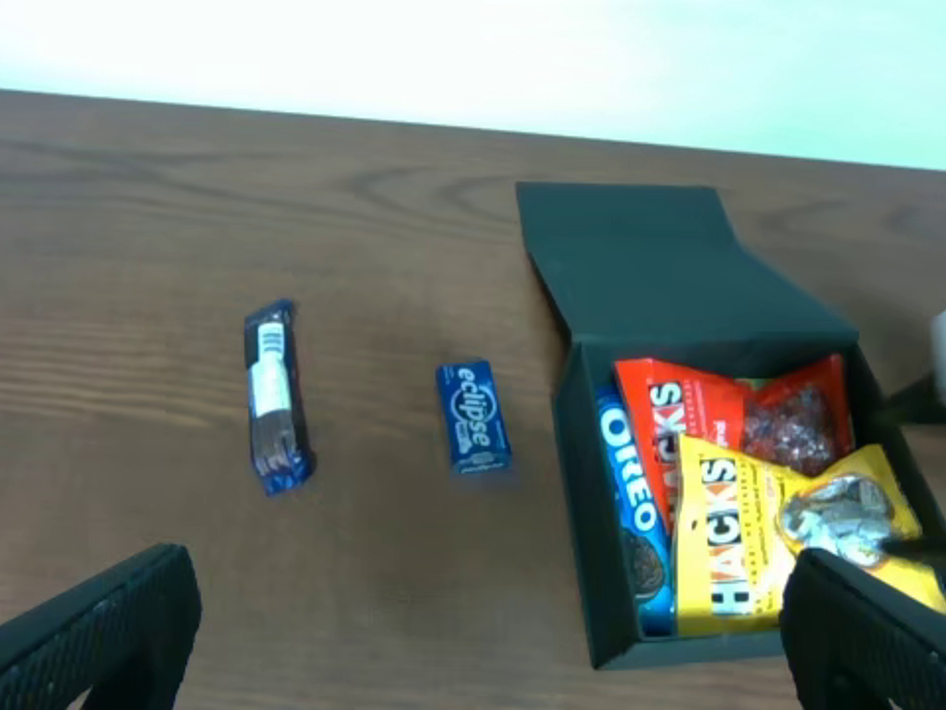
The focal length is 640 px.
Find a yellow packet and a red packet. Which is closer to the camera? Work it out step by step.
Yellow packet: pixel (759, 511), depth ≈ 36.3 cm
Red packet: pixel (684, 401), depth ≈ 40.6 cm
Compare the depths: 36.3 < 40.6
Answer: yellow packet
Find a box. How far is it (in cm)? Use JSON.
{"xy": [663, 292], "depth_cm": 48.1}
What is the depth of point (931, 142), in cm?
67.9
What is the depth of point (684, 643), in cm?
31.1
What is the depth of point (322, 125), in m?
0.63
